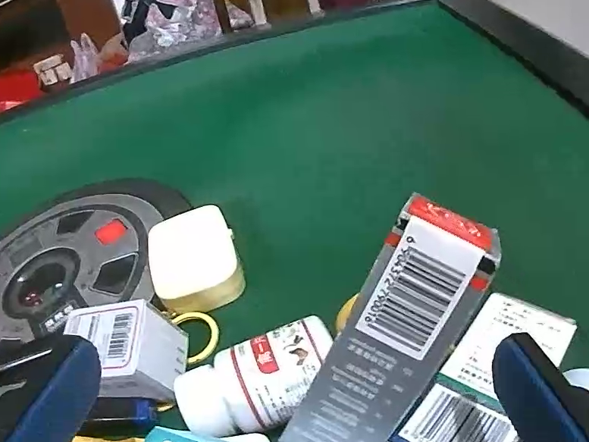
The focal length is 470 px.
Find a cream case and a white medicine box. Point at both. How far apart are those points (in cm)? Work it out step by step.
Cream case: pixel (197, 258), depth ≈ 23.5 cm
White medicine box: pixel (470, 433), depth ≈ 11.6 cm
Gap in the image plane ≈ 10.6 cm
Depth gap = 23.5 − 11.6 = 11.9 cm
Total distance = √(gap in the image plane² + depth gap²) = √(10.6² + 11.9²) = 15.9 cm
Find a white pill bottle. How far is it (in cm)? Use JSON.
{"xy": [258, 372], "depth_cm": 15.7}
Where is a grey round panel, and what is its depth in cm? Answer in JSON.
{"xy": [53, 281], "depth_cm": 27.6}
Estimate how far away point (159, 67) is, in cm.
58.6
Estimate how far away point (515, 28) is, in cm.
43.0
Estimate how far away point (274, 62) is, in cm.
49.7
